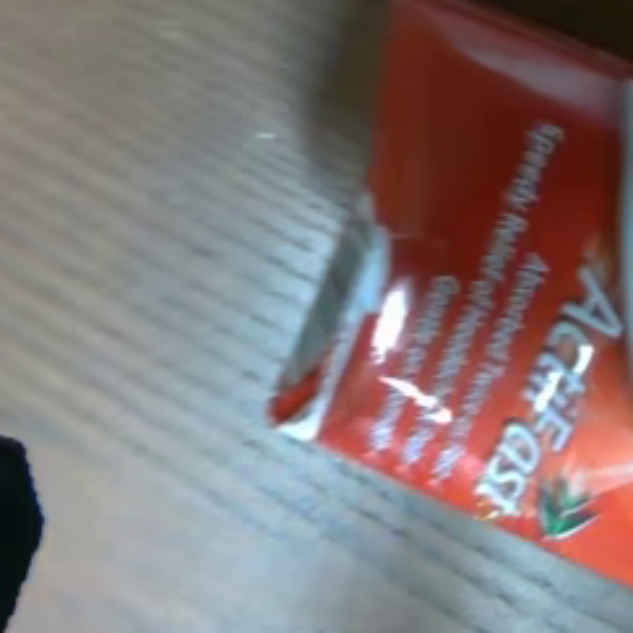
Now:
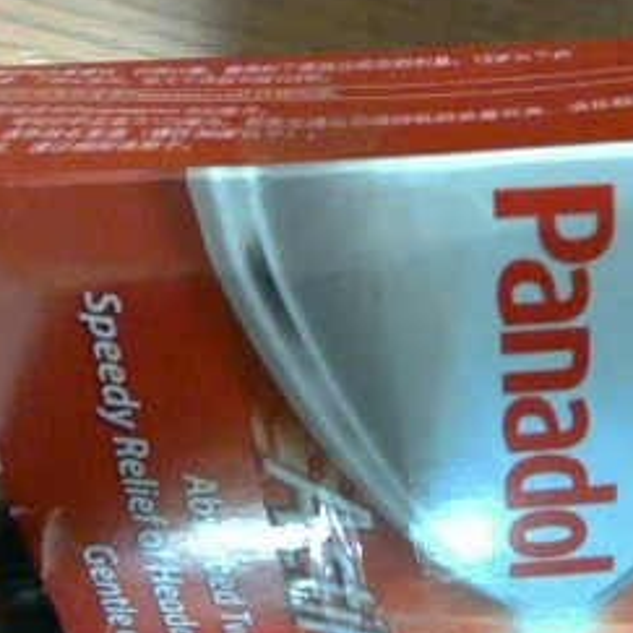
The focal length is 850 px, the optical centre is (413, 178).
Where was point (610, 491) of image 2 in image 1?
moved
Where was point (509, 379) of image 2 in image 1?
moved
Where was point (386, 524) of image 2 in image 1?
moved
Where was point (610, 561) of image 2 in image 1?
moved
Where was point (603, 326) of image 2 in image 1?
moved
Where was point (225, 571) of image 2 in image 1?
moved
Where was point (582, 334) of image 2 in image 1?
moved
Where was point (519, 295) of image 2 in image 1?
moved
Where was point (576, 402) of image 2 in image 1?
moved
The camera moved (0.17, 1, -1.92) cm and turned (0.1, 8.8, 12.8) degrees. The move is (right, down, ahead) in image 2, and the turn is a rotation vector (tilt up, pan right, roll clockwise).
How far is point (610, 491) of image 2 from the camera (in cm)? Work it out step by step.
Same point in image 1: it moved, so can't triangulate
Estimated depth ≈ 6.8 cm
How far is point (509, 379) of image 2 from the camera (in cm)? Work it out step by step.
Same point in image 1: it moved, so can't triangulate
Estimated depth ≈ 6.2 cm
